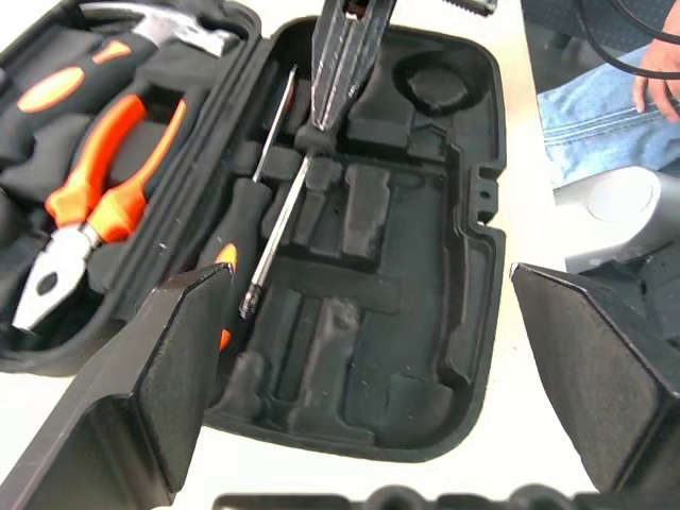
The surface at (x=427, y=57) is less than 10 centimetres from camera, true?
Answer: Nope
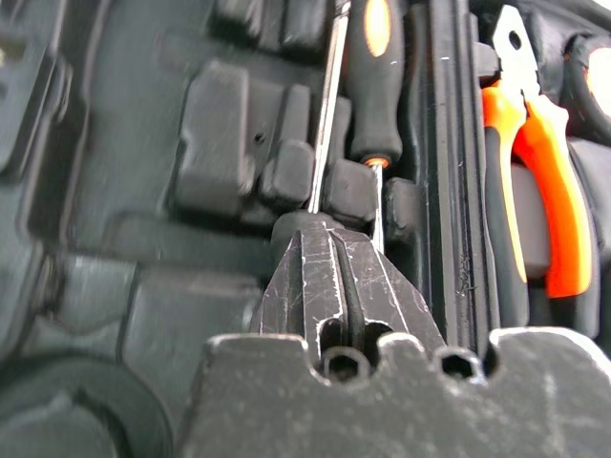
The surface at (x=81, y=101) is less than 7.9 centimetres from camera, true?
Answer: Nope
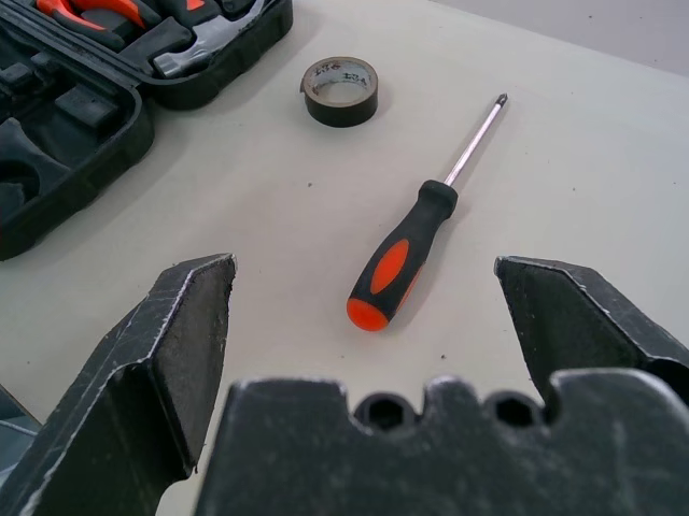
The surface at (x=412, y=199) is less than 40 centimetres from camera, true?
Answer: Yep
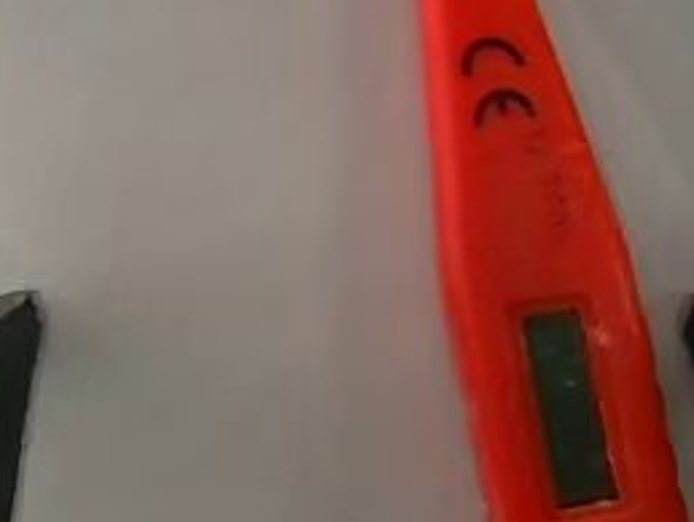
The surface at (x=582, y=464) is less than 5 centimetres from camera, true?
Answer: Nope
